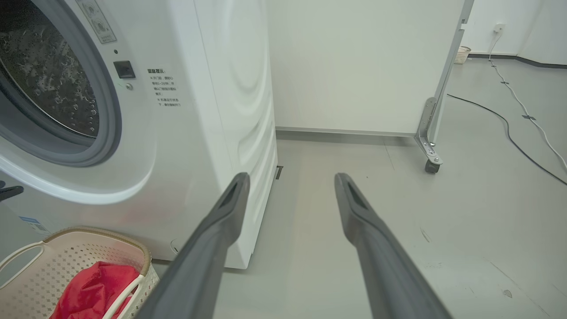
depth of the spot at 123,227
Report lengths in inches. No need to be exact. Tell me briefly.
Roughly 17 inches.
depth of the spot at 52,220
Report lengths in inches. No need to be exact. Tell me briefly.
Roughly 18 inches.
depth of the spot at 503,275
Report lengths in inches. No need to be exact. Tell me briefly.
Roughly 19 inches.
depth of the spot at 309,40
Report lengths in inches. No need to be exact. Tell me briefly.
Roughly 28 inches.
depth of the spot at 508,130
Report lengths in inches. No need to be exact. Tell me briefly.
Roughly 41 inches.
depth of the spot at 327,118
Report lengths in inches. No need to be exact. Tell me briefly.
Roughly 35 inches.
How far does the camera sit from the spot at 81,215? Report lengths in inches. No need to be exact. Tell me briefly.
Somewhere near 17 inches.
